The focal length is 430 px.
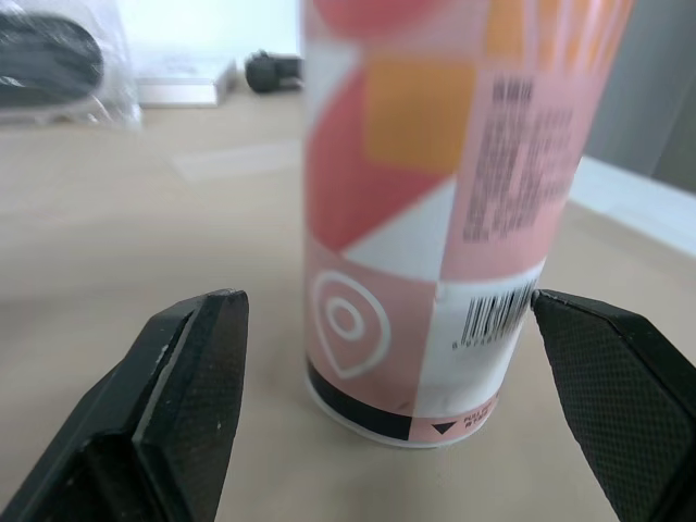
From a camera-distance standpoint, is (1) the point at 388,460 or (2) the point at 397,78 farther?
(1) the point at 388,460

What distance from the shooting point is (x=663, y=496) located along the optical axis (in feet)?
0.200

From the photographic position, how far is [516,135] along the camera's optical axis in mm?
70

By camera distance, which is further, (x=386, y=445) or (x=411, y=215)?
(x=386, y=445)

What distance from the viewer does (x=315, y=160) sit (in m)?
0.085

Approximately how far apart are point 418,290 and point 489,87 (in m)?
0.039

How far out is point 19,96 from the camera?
0.352 m

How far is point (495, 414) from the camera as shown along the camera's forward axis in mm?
112

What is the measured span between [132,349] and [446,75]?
0.068 metres

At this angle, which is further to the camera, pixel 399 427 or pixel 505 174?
pixel 399 427

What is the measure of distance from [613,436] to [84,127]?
16.09 inches

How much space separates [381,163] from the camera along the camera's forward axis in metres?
0.072

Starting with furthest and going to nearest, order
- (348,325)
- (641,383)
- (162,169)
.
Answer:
(162,169) > (348,325) > (641,383)

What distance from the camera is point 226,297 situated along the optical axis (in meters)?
0.085

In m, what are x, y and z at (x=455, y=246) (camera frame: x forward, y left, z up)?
(0.076, -0.019, 0.003)

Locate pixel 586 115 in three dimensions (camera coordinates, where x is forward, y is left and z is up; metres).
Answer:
(0.075, -0.043, 0.027)

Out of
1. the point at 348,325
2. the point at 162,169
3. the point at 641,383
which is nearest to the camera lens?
the point at 641,383

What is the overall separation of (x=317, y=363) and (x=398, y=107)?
70mm

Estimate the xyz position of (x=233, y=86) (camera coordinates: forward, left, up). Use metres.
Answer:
(0.479, 0.133, 0.203)

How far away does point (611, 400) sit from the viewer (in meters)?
0.072

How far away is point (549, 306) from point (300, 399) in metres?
0.069

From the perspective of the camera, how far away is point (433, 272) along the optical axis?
0.265 ft

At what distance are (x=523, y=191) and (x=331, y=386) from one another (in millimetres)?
67
